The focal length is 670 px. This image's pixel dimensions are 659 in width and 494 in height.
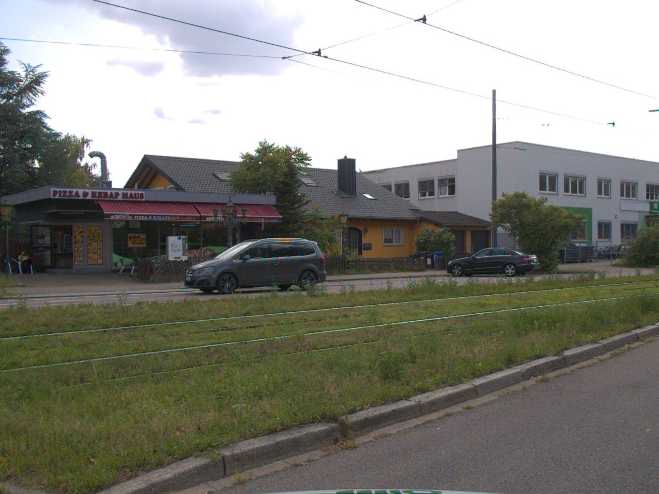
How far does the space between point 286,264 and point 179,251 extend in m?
9.46

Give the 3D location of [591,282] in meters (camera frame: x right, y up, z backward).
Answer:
(9.35, -1.21, -23.44)

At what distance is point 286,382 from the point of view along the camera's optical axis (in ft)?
23.0

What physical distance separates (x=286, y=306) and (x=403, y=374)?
8.75 meters

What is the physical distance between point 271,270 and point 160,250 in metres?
14.6

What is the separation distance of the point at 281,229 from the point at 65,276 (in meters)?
11.7

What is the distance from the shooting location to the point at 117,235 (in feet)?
137

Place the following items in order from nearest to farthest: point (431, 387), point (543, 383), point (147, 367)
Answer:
point (431, 387)
point (543, 383)
point (147, 367)

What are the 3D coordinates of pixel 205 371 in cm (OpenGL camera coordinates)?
(-144, -138, -776)

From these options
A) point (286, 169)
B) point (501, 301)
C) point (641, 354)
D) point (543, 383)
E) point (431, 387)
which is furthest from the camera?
point (286, 169)

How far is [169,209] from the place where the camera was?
33380 millimetres

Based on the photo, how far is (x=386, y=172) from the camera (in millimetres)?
65046

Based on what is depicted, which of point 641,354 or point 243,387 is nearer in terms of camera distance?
point 243,387

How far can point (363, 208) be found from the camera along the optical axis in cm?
4718

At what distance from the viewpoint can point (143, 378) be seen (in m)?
7.33

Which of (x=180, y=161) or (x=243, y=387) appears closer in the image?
(x=243, y=387)

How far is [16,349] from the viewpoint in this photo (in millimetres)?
9377

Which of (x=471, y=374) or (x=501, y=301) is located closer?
(x=471, y=374)

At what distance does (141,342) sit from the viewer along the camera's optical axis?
10.2 m

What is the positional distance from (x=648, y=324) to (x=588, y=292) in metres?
8.81

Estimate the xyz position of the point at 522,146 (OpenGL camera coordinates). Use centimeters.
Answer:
(1569, 779, -5341)

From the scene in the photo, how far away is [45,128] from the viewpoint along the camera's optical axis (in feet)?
182

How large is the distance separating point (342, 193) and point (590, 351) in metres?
41.8
